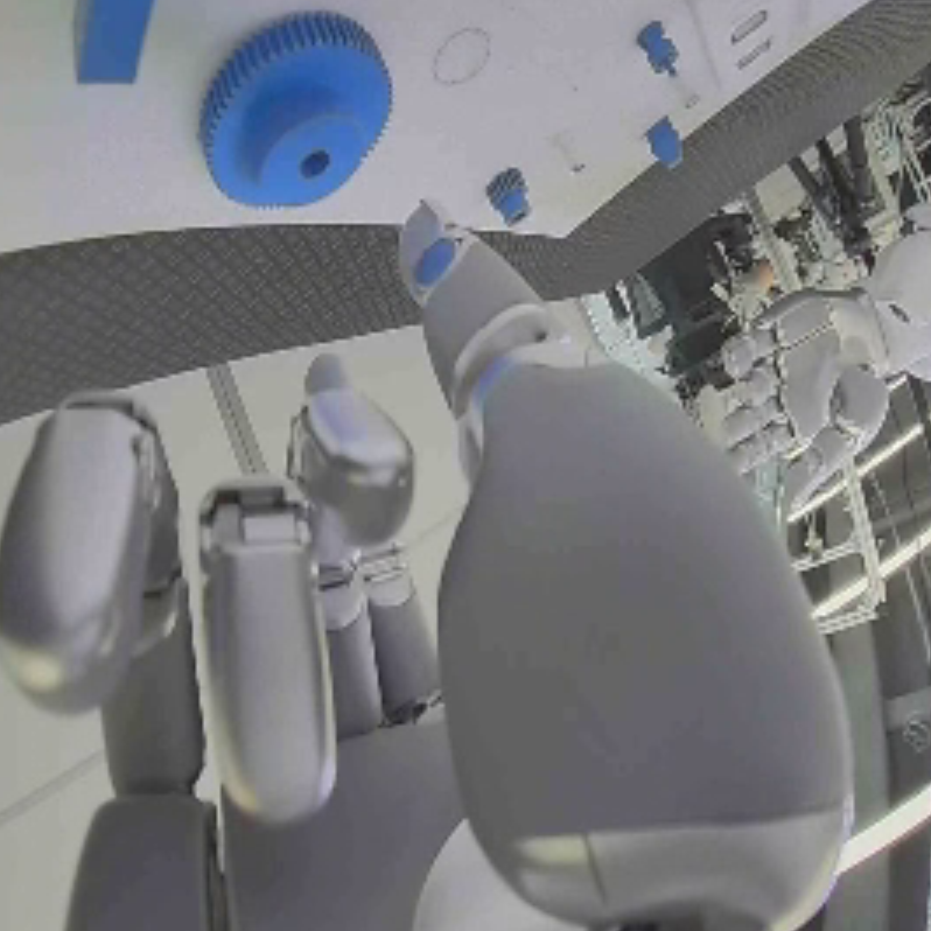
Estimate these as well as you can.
**Work out how far the blue gear is from the camera's viewpoint. Roughly is fine.**
I'd say 0.11 meters.

**What's the actual width across the blue gear? Roughly is fine.**
Around 0.06 meters, I'd say.

